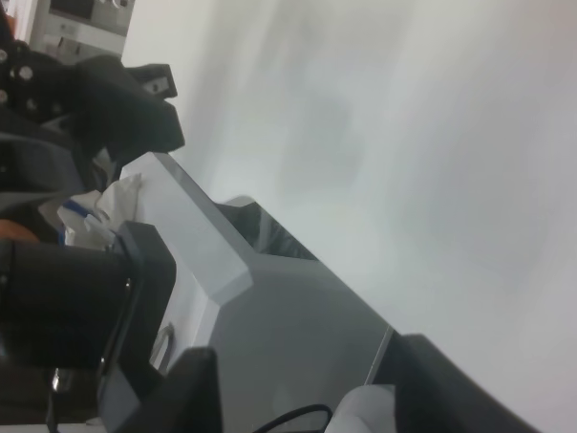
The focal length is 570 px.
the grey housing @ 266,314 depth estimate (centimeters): 92.9
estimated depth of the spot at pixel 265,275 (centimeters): 90.6
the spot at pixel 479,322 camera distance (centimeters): 19.7
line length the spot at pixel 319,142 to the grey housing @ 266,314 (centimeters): 66.8
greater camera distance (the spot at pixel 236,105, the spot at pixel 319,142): spot at pixel 236,105
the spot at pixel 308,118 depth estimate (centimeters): 30.6
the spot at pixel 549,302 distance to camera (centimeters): 17.9
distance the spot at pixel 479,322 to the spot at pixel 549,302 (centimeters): 2.5
